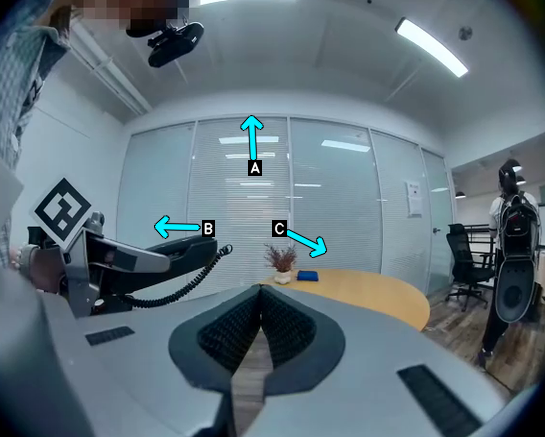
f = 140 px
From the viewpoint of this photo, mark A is 1.40m away.
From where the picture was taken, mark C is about 1.37m away.
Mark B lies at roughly 1.28m from the camera.
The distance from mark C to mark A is 1.58m.
